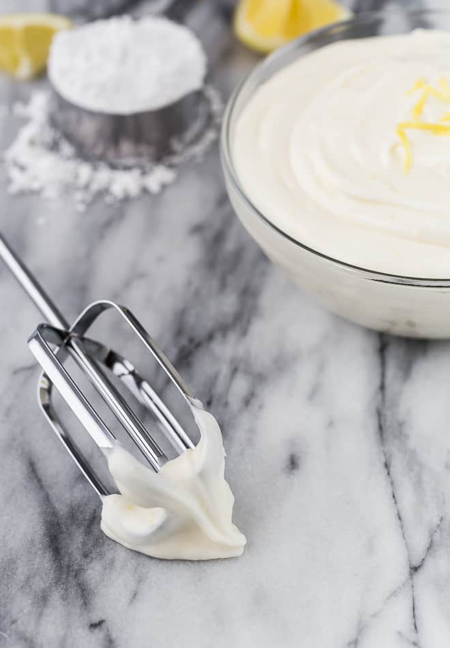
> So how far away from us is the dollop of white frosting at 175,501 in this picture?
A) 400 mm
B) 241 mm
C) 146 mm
A
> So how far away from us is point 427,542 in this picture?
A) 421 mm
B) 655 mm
A
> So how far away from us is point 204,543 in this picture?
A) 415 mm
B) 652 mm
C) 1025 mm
A
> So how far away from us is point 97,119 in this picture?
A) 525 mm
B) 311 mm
A
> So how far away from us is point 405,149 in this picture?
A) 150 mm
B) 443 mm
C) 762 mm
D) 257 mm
B
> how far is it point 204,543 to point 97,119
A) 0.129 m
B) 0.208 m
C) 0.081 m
B
